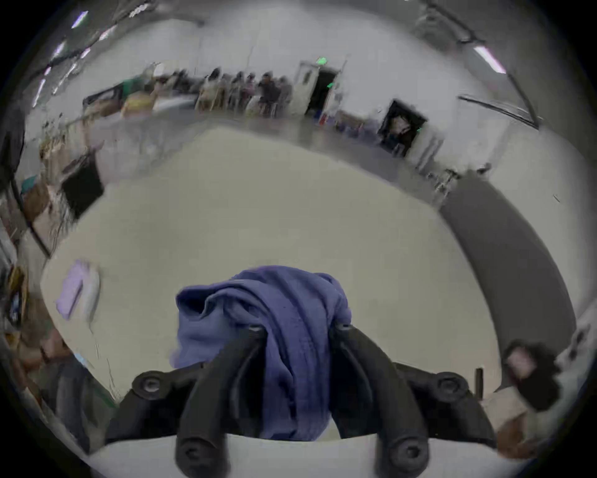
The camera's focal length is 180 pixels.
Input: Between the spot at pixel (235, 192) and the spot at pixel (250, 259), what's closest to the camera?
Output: the spot at pixel (250, 259)
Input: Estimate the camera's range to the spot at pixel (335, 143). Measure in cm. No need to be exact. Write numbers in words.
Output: four hundred six centimetres
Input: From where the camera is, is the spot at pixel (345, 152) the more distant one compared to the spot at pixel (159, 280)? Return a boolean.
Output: true
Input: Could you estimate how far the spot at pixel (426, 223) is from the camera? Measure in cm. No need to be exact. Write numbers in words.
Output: ninety-seven centimetres
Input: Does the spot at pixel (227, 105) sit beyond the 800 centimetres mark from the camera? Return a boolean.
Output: false
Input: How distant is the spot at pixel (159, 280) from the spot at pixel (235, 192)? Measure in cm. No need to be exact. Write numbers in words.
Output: forty-three centimetres
